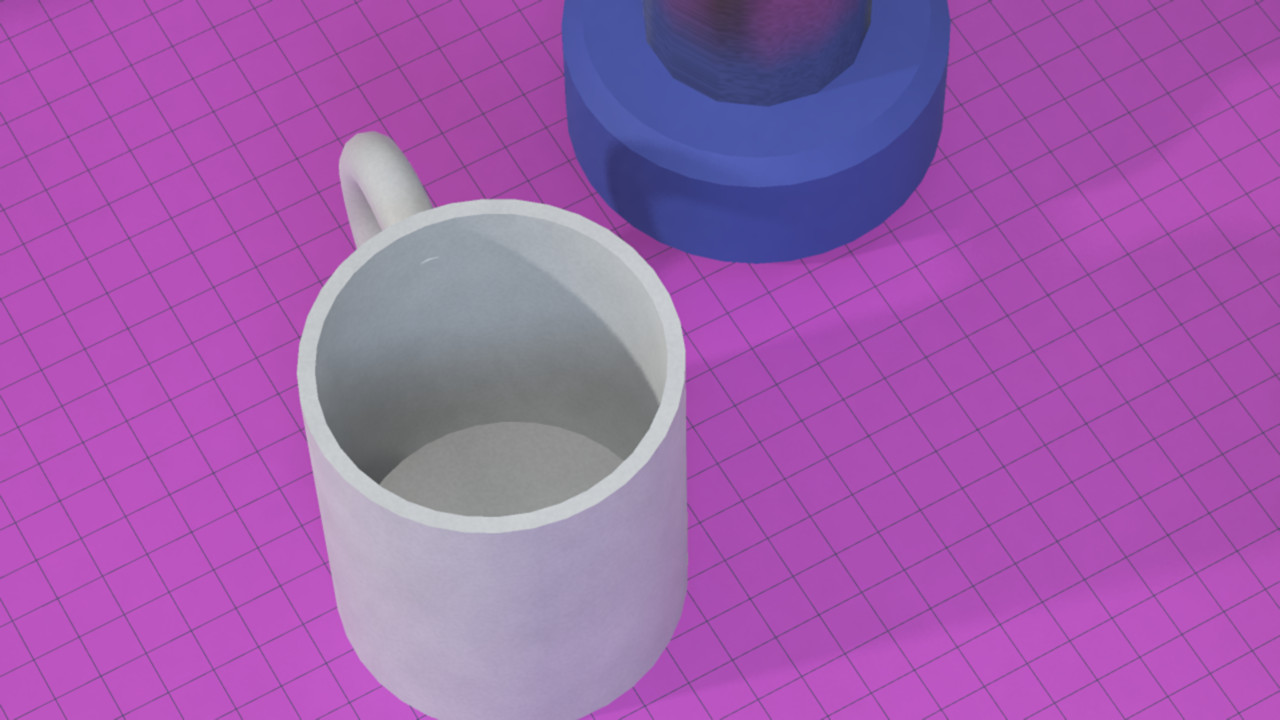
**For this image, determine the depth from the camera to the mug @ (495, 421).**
0.740 m

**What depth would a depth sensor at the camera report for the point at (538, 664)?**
0.690 m

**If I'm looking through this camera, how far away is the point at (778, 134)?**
0.736 m

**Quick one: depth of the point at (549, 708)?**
0.706 m

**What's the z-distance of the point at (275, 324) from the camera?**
0.757 m

